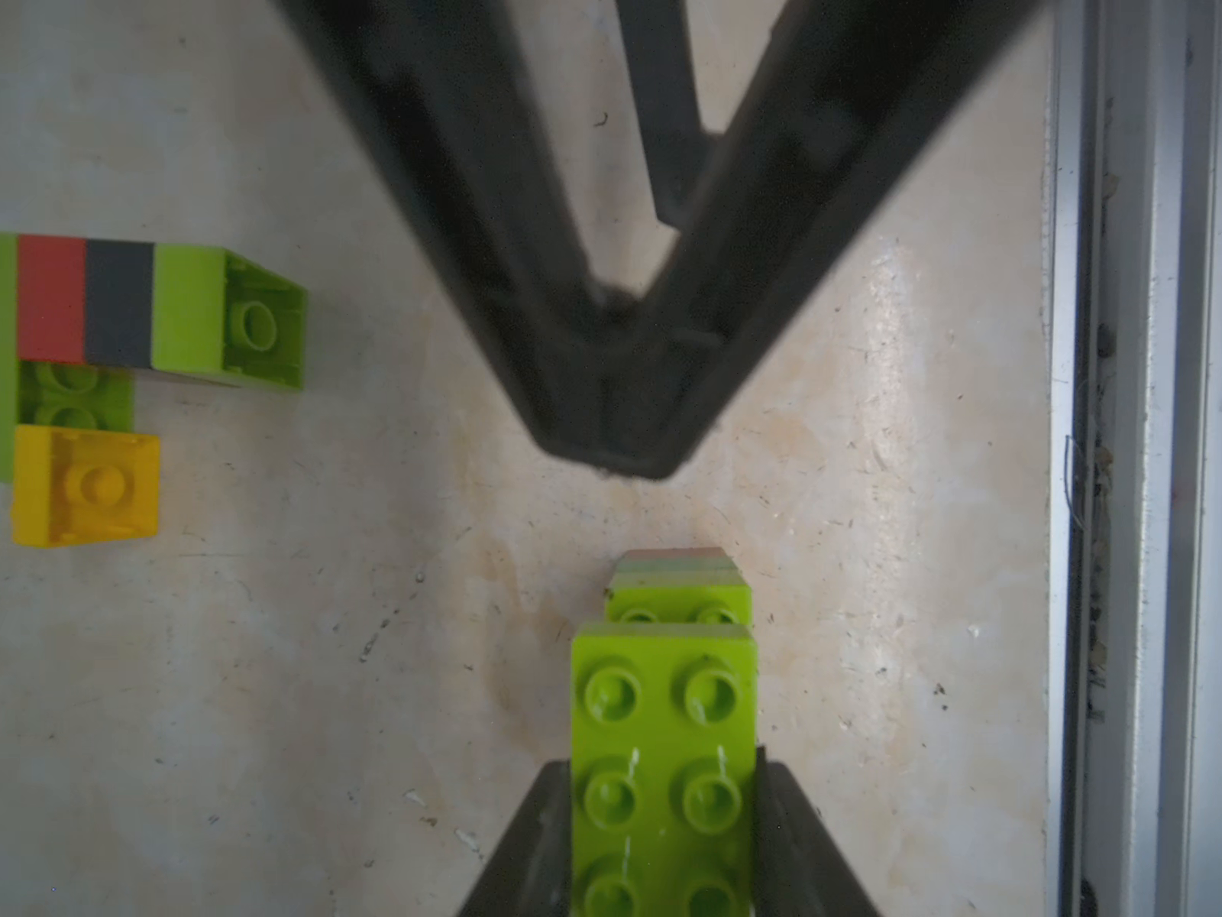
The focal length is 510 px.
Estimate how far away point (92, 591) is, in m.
0.168
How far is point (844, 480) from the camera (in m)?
0.161
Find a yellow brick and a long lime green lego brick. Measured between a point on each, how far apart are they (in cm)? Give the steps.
Yellow brick: pixel (84, 472), depth ≈ 14.6 cm
Long lime green lego brick: pixel (664, 682), depth ≈ 8.2 cm
Gap across the image ≈ 16.8 cm
Depth gap = 14.6 - 8.2 = 6.4 cm
Straight-line distance = √(gap across the image² + depth gap²) = √(16.8² + 6.4²) = 18.0 cm
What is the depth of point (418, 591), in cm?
16.5
